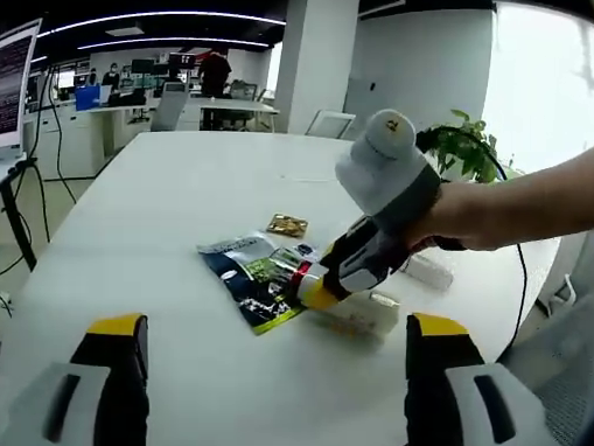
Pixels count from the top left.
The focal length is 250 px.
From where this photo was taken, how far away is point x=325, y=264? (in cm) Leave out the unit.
29.0
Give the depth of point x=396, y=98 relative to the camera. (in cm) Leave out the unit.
279.3
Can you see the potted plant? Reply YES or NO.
YES
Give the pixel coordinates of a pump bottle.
no pump bottle visible
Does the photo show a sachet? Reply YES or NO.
YES
